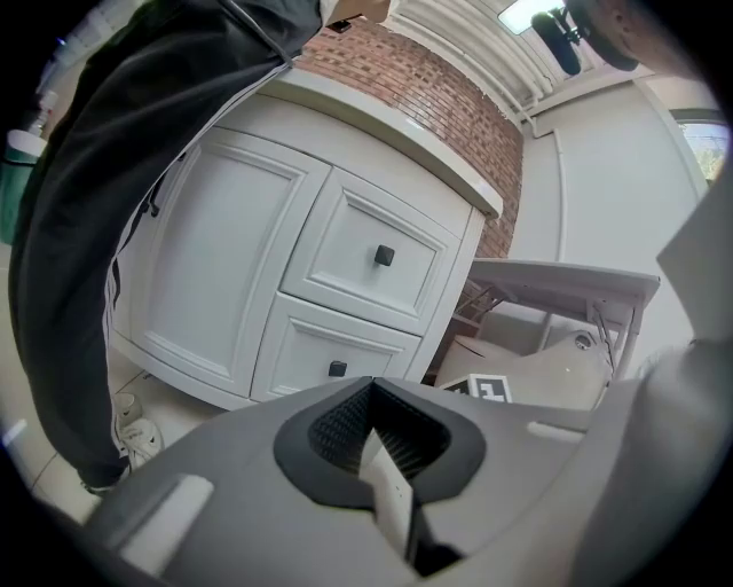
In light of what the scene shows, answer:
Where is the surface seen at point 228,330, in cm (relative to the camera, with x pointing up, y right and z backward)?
(-6.5, -23.6, -24.1)

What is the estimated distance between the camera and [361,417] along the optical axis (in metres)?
0.089

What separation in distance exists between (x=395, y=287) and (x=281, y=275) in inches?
7.88

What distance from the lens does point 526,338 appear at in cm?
78.3

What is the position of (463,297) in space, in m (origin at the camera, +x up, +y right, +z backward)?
(-0.033, 0.583, -0.991)

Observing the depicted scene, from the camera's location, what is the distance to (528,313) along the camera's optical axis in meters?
0.815

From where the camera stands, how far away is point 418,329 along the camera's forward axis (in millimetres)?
347

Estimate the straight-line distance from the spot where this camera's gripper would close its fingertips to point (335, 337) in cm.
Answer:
20.0

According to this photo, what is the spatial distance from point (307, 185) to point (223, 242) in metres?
0.163

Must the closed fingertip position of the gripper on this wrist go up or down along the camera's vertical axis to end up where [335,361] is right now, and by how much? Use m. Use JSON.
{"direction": "down", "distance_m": 0.074}

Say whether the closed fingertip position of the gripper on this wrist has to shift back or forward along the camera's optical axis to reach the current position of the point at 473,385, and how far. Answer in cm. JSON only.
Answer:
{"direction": "forward", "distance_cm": 9.2}

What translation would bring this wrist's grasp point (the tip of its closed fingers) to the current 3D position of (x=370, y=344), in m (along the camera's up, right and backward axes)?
(-0.046, -0.005, -0.209)

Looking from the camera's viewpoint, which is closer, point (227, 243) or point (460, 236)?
point (227, 243)

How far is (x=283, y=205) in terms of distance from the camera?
0.789 ft

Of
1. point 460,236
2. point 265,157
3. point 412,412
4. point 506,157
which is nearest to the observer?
point 412,412

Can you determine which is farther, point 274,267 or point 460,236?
point 460,236

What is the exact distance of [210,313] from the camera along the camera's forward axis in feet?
0.748

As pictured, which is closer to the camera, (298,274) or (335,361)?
(298,274)

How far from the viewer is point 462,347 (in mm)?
663

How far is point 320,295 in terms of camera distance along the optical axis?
27.8 cm

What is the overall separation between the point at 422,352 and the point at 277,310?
0.988ft

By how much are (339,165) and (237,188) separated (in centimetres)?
17.3

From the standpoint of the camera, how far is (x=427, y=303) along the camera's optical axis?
343 millimetres

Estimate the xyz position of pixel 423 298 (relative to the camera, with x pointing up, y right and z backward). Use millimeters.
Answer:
(-13, 109, -339)

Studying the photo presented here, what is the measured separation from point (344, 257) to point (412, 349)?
23.5 cm

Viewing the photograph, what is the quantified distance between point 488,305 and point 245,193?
1.185 meters

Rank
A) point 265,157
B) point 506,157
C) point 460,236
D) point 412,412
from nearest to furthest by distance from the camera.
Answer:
point 412,412
point 265,157
point 460,236
point 506,157
